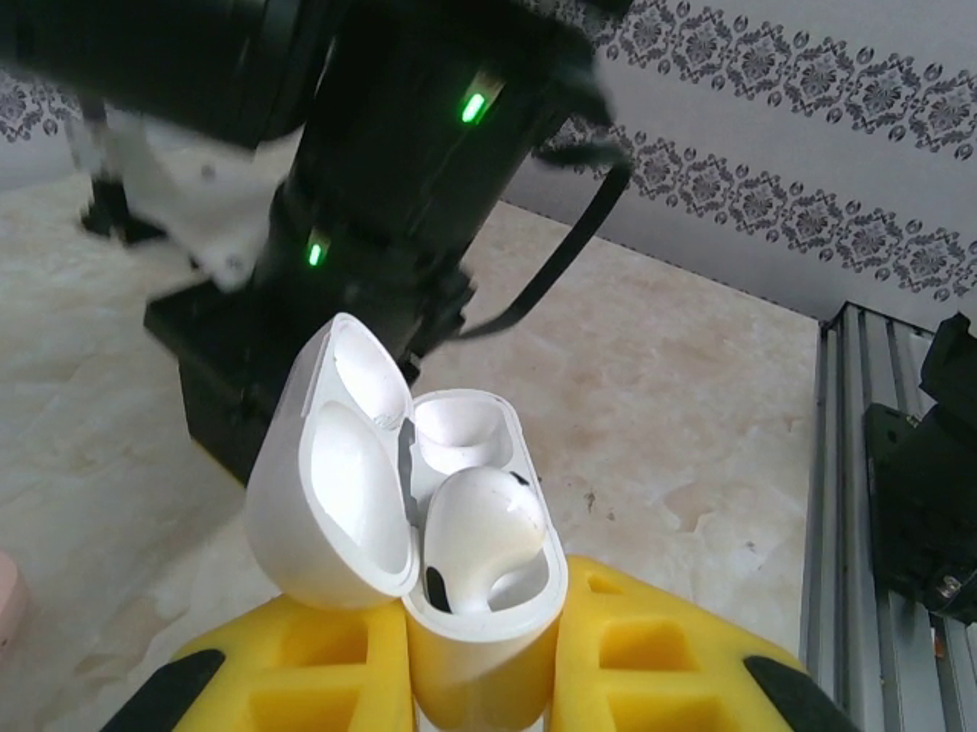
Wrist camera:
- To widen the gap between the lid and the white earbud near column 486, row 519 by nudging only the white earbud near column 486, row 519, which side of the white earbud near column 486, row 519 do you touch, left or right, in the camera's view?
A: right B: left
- B: left
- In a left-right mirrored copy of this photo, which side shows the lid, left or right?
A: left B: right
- B: right
